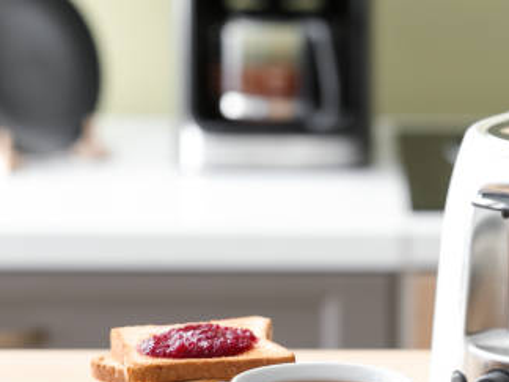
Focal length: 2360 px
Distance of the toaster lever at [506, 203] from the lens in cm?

137 cm

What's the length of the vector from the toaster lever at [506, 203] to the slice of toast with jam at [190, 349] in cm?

20 cm

